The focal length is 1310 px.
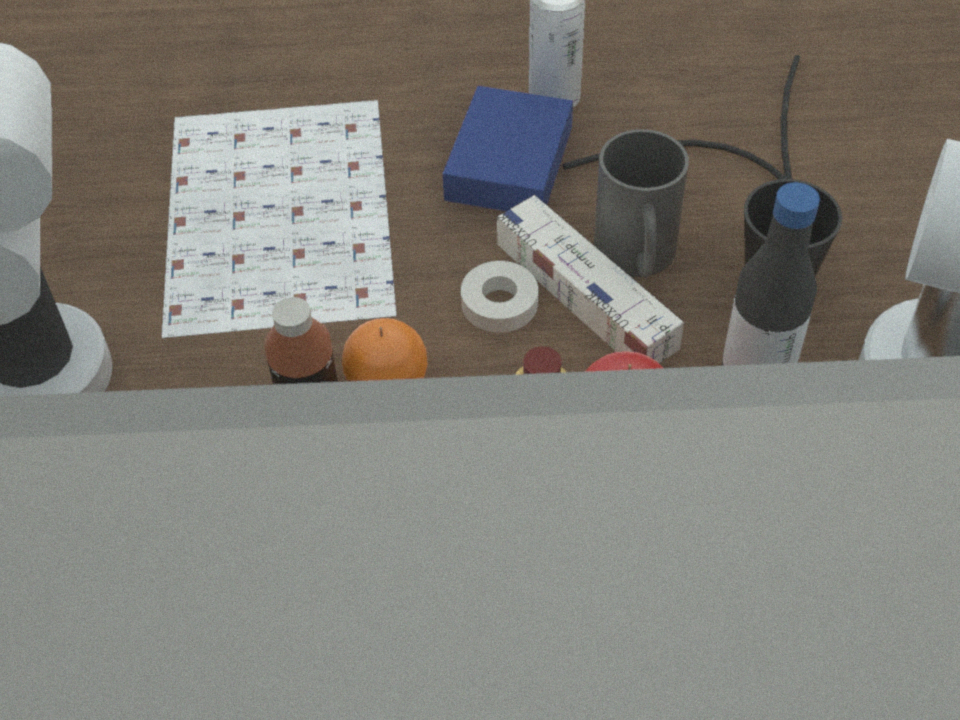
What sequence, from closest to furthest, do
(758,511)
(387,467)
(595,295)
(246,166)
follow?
(387,467) → (758,511) → (595,295) → (246,166)

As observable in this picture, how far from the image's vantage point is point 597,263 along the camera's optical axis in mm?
1168

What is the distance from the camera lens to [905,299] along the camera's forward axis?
1185 mm

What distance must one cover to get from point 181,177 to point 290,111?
0.14 m

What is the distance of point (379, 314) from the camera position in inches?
46.70

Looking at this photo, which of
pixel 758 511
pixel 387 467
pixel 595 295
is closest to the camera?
pixel 387 467

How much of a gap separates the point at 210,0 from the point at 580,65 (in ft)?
1.48

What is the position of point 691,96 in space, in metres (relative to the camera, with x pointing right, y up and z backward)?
(0.220, 0.274, -1.363)

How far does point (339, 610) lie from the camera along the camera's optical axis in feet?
1.99

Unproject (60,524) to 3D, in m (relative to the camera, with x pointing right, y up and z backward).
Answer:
(-0.172, -0.068, -0.539)

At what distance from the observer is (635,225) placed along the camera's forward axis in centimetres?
115.6

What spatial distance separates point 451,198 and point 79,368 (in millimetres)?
386

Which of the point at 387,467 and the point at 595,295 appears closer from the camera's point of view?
the point at 387,467

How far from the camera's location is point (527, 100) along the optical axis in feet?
4.29

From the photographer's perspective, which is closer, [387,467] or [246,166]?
[387,467]

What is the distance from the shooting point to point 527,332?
1170mm

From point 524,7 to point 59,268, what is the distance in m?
0.59

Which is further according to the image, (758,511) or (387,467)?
(758,511)

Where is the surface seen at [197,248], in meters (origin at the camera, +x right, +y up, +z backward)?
(-0.267, 0.105, -1.242)

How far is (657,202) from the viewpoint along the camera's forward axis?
1135 millimetres

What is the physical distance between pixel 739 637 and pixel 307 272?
681 mm

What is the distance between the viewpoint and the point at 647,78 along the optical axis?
1383 mm

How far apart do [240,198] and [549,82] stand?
0.33m
